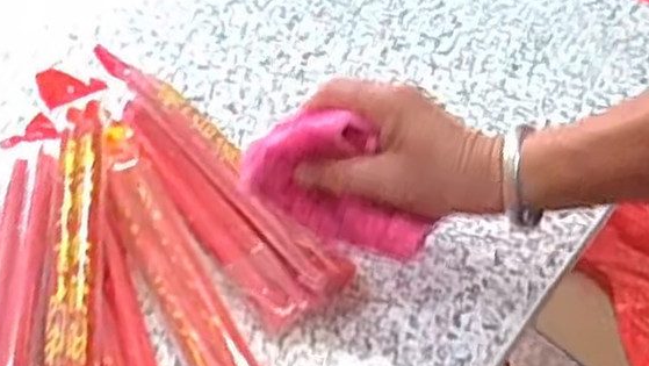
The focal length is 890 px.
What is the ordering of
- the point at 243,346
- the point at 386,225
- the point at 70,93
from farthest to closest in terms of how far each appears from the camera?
the point at 70,93 → the point at 243,346 → the point at 386,225

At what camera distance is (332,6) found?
795 mm

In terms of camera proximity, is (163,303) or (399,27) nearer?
(163,303)

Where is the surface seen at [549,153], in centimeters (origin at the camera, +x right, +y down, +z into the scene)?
(12.7, -1.6, 49.4)

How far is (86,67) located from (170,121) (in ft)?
0.44

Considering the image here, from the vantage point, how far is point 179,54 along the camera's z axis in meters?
0.77

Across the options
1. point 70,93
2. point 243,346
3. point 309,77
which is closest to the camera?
point 243,346

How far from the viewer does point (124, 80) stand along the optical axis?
724 millimetres

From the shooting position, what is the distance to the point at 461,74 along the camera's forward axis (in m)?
0.73

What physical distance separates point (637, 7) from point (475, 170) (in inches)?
13.48

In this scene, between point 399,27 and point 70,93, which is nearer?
point 70,93

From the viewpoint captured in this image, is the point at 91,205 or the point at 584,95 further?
the point at 584,95

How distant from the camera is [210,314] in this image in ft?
1.95

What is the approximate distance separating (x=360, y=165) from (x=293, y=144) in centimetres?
4.1

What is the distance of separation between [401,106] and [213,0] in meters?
0.35

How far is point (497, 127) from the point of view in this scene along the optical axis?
0.69 meters

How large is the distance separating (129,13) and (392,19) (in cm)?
24.0

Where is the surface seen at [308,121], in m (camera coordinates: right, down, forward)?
(-0.009, -0.036, 0.515)

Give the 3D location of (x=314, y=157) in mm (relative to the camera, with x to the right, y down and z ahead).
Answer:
(-6, -15, 517)

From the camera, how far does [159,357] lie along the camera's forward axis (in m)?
0.60

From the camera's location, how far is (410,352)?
579mm

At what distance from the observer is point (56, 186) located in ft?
2.15

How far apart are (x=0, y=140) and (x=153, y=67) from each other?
13.4 cm
